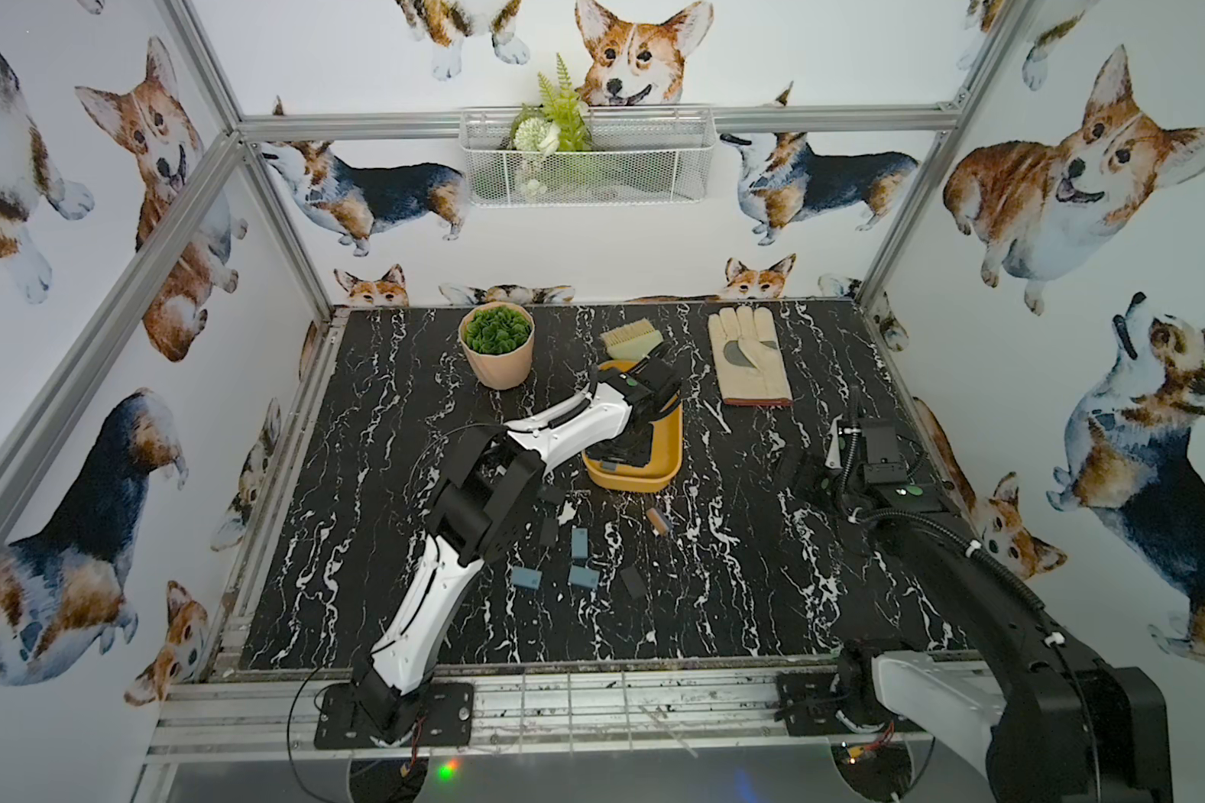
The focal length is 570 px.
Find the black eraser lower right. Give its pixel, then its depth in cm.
(631, 580), 86.4 cm
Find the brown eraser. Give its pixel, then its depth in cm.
(655, 519), 92.3 cm
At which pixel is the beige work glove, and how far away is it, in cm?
(746, 339), 116.0 cm
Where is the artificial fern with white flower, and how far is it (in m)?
(561, 123), 0.834 m
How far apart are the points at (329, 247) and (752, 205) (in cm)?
84.0
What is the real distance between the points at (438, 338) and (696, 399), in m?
0.54
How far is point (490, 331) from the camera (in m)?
1.04
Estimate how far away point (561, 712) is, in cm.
76.5
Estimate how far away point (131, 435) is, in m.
0.71
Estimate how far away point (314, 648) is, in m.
0.81
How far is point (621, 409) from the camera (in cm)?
69.9
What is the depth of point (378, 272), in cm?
120.8
